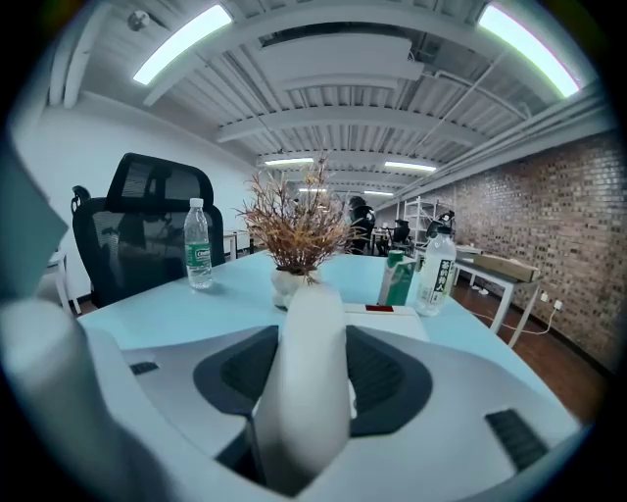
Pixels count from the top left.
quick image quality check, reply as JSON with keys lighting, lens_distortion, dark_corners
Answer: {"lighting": "bright overhead strip lights", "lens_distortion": "strong fisheye", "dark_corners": true}
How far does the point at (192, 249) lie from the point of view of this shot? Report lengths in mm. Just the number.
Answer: 304
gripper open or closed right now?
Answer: Can't tell for sure from this view
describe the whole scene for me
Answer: A fisheye view over a light blue table in an office or workshop space, with a dried plant in a white pot, two bottles and a green carton on it. A black mesh chair sits on the left and a brick-patterned wall runs along the right. More tables and shelving are in the background under a white beamed ceiling.
